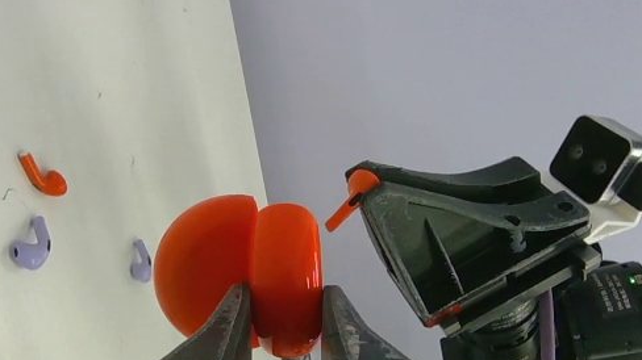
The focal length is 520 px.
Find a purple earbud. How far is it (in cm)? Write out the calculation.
Pixel: (28, 254)
Edges: (18, 265), (47, 229)
Size in pixels = sqrt((47 - 18)^2 + (265 - 229)^2) = 46 px
True size ≈ 2.5 cm
Distance = focal length * true size / size in pixels = 520 * 2.5 / 46 = 28.3 cm
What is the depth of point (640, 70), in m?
0.690
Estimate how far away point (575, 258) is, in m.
0.264
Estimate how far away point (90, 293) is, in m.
0.323
